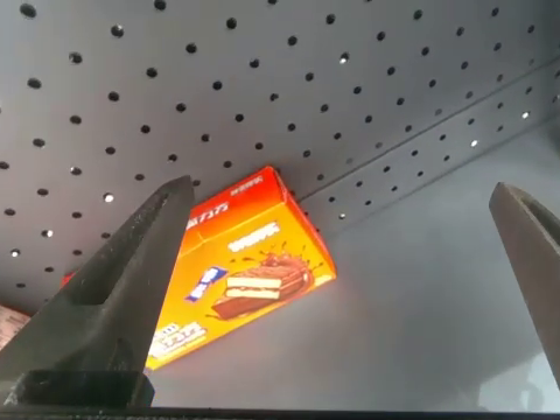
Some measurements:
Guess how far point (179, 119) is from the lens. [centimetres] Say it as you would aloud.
twenty-six centimetres
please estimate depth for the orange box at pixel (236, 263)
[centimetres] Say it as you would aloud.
twenty-seven centimetres
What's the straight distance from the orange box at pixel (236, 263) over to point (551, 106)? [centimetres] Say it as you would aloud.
twenty-nine centimetres
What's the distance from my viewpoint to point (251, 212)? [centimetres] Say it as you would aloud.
twenty-five centimetres
